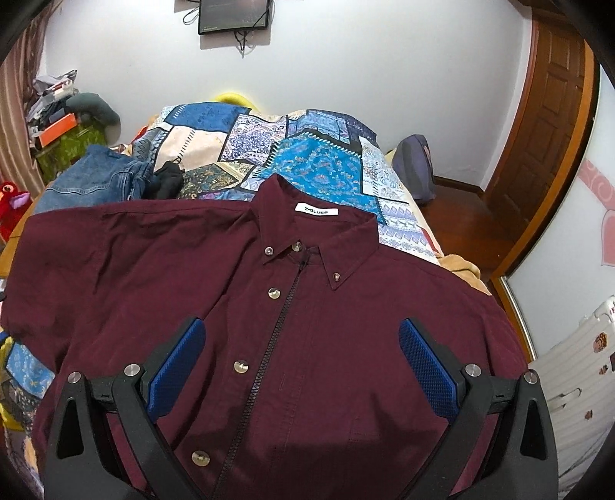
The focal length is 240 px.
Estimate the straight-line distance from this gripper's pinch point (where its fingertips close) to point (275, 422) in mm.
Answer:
97

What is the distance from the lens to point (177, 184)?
383 millimetres

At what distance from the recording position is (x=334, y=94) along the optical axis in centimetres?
117.5

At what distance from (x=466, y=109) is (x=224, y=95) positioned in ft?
5.42

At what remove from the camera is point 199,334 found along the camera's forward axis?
0.10 metres

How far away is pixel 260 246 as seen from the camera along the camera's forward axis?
0.902 feet

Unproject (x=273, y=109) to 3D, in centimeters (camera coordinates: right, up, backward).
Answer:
(-16.5, 88.2, -124.3)

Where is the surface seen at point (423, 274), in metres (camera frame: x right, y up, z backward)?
(0.175, -0.027, -0.304)

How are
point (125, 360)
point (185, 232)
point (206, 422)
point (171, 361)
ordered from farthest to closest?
1. point (185, 232)
2. point (125, 360)
3. point (206, 422)
4. point (171, 361)

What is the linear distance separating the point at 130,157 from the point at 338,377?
49.0 cm

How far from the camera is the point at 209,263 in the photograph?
0.25m

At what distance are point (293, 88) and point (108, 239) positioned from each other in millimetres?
1350

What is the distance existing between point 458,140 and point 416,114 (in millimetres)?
443

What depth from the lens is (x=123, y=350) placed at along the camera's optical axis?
0.528 ft

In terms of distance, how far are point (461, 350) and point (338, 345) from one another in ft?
0.53

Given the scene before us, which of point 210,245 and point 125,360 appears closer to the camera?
point 125,360

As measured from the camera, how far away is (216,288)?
0.768 ft

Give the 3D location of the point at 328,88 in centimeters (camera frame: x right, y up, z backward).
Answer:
(16.7, 98.5, -114.9)

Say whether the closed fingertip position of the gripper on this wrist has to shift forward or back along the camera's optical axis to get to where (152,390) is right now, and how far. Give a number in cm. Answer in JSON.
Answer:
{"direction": "back", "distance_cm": 7.2}

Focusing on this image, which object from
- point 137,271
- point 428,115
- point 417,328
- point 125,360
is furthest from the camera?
point 428,115

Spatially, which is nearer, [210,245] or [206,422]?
[206,422]

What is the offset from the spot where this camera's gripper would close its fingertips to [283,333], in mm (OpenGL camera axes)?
(-17, -37, -86)

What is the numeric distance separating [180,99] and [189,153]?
103.3 centimetres

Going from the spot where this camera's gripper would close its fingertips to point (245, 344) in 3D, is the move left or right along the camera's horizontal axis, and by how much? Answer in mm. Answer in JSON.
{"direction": "left", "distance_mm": 51}

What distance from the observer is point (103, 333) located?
16.7cm

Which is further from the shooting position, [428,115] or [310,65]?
[428,115]

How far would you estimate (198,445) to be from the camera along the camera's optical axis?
4.44 inches
